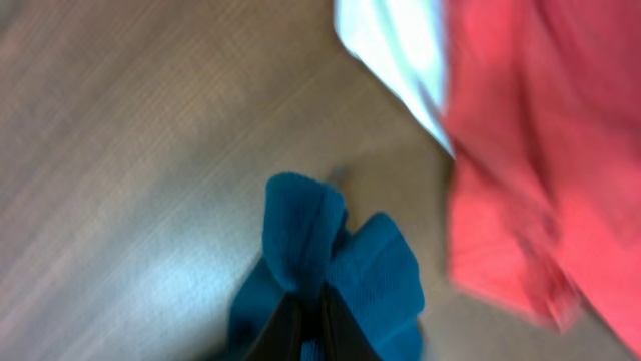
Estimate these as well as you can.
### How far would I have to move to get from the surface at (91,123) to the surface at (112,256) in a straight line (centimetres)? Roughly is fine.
11

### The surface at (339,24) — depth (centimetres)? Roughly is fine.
21

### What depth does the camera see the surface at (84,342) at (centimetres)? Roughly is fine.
29

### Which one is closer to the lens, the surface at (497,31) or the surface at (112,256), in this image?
surface at (497,31)

